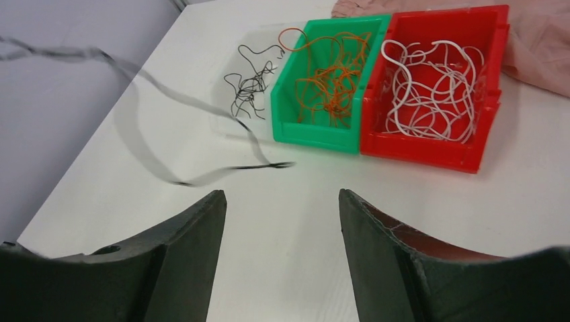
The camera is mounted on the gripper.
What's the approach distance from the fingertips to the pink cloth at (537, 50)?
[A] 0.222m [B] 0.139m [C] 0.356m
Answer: A
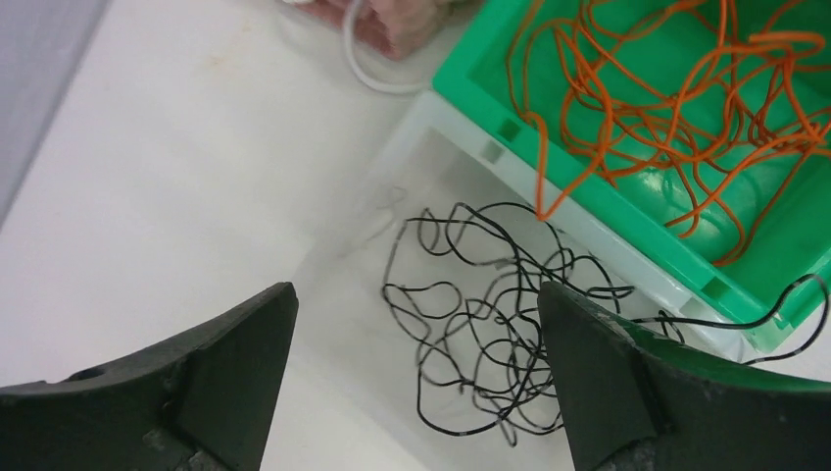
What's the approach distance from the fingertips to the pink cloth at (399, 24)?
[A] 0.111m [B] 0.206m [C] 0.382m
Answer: A
